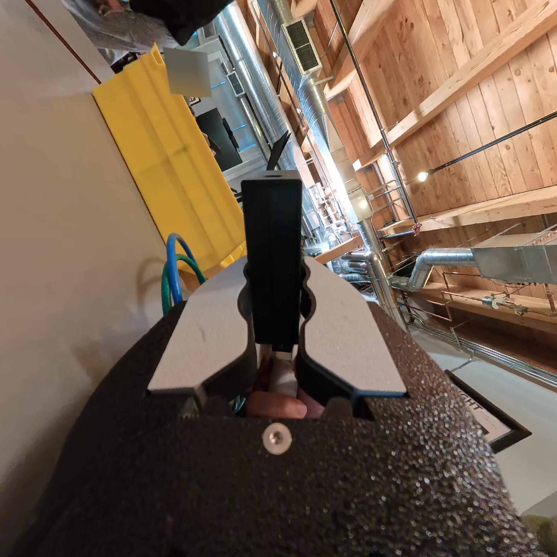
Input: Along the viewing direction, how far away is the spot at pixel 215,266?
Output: around 0.29 m
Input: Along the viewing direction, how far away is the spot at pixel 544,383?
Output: around 2.48 m
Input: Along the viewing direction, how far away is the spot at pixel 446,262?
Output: around 2.56 m
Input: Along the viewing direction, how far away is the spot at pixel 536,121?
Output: around 1.90 m
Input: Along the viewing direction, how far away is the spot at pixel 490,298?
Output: around 2.20 m
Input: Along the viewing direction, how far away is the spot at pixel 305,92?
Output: around 3.42 m
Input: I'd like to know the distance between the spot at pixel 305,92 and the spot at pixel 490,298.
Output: around 3.53 m
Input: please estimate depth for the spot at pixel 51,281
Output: around 0.11 m
